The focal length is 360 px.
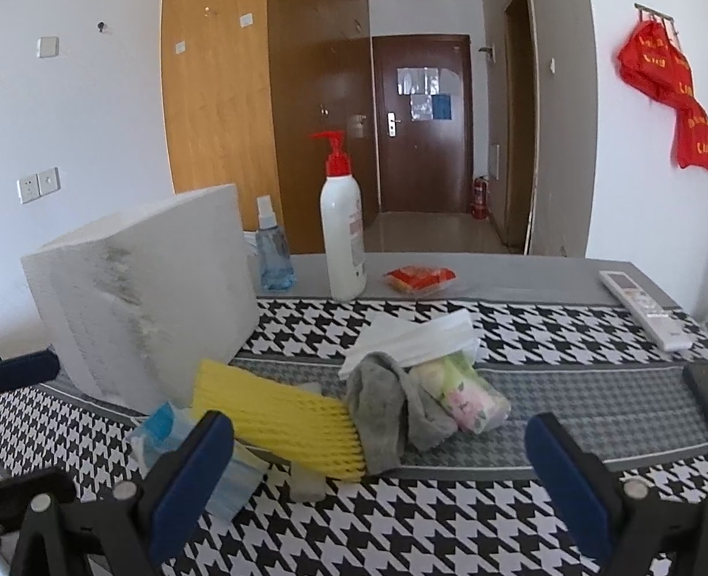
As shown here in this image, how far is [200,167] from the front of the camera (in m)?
1.481

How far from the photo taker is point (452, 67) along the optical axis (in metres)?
3.069

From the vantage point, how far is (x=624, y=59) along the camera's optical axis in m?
0.755

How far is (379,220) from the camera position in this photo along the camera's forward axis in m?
3.643

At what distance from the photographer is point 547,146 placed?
1.548 m

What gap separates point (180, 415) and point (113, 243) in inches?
4.77

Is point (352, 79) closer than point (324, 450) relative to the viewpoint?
No

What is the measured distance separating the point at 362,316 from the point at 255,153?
126.2cm

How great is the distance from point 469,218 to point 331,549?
3.723 meters

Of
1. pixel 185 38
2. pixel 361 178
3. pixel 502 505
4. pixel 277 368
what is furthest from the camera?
pixel 361 178

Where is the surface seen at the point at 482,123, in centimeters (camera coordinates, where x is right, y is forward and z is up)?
(131.4, 327.1, 176.3)

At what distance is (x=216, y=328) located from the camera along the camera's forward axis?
307mm

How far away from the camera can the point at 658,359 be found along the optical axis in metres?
0.255

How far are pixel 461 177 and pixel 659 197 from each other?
2.729m

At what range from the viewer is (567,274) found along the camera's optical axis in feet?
1.468

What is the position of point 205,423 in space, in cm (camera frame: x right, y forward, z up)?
(-4.5, 9.3, -4.0)

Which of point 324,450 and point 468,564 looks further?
point 324,450

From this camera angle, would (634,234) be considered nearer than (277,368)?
No

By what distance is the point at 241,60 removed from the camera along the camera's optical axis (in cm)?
122.5

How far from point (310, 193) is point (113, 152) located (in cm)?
103.6

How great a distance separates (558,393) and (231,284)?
0.314 m

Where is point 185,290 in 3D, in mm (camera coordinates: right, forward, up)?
(-137, 264, 0)

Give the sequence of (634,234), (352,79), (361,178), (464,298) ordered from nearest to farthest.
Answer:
(464,298), (634,234), (352,79), (361,178)
